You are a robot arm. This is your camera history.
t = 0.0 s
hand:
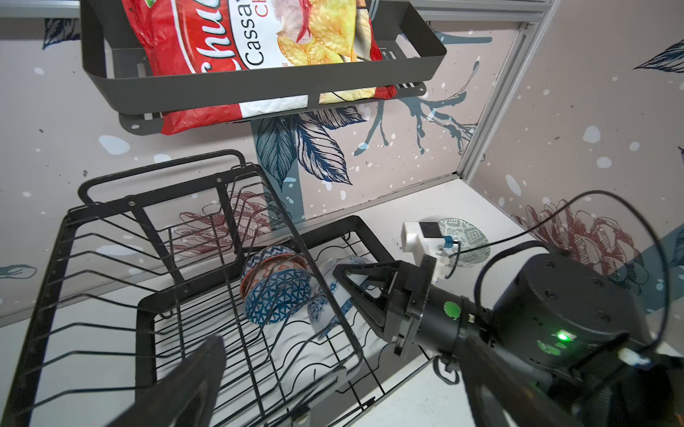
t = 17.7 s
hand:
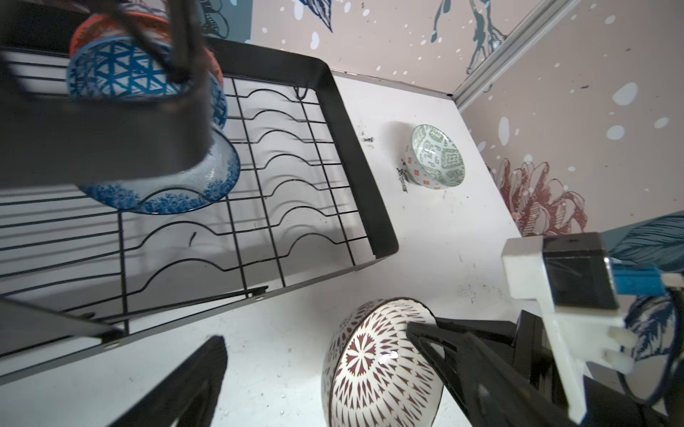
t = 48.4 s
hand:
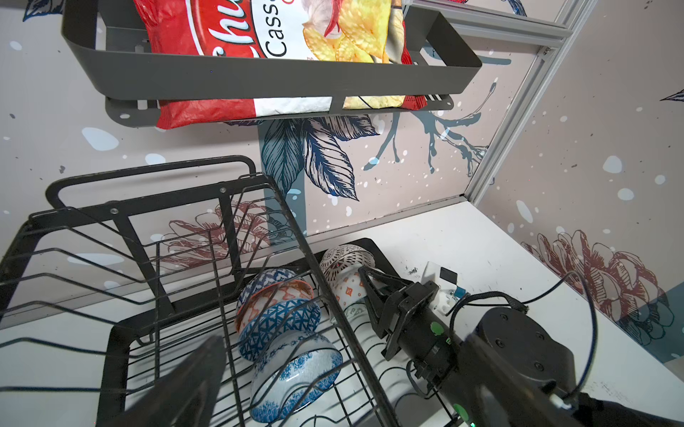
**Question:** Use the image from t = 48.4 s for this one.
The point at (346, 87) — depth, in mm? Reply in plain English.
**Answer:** 246 millimeters, roughly.

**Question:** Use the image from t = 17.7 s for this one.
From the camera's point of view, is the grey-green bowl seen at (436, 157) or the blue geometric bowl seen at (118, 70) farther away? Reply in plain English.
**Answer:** Looks like the grey-green bowl.

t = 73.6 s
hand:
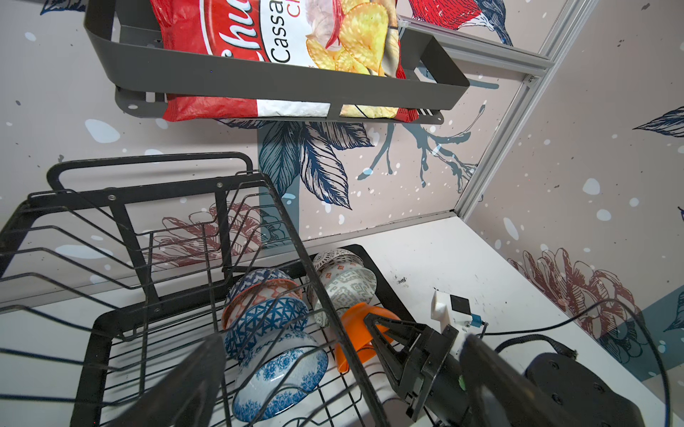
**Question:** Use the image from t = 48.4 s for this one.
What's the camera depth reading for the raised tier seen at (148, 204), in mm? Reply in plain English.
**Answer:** It's roughly 242 millimeters from the lens.

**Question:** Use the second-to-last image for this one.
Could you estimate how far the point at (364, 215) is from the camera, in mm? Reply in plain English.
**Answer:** Somewhere near 651 millimeters.

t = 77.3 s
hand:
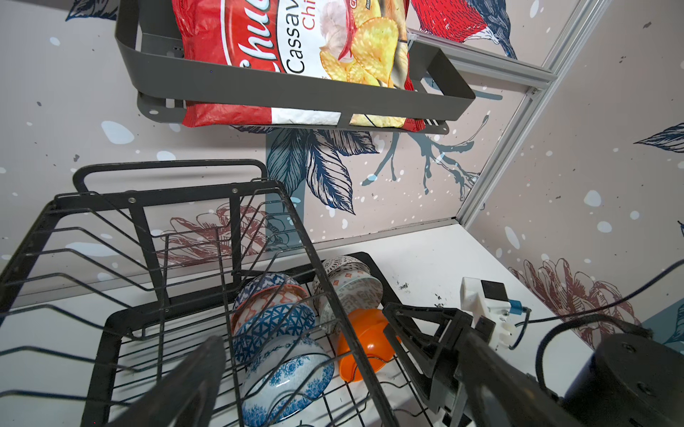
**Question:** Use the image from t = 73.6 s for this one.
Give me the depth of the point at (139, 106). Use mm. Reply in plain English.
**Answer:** About 212 millimeters.

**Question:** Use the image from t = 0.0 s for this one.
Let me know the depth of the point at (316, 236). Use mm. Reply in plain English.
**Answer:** I'd estimate 503 millimeters.

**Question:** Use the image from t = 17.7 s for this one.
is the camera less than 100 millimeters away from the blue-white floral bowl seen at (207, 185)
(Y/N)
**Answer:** N

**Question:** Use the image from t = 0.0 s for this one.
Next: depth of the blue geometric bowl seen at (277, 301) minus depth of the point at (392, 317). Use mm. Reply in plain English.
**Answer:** The blue geometric bowl seen at (277, 301) is 156 millimeters farther back.

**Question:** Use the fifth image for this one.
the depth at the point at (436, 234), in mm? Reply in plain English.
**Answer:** Maybe 714 millimeters.

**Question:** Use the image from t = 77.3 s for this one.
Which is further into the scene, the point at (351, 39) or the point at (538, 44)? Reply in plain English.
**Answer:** The point at (538, 44) lies farther out.

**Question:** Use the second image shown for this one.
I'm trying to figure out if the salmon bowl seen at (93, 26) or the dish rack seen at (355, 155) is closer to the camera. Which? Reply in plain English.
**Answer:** The salmon bowl.

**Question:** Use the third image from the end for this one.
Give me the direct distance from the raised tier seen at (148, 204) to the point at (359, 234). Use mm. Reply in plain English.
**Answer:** roughly 425 millimeters

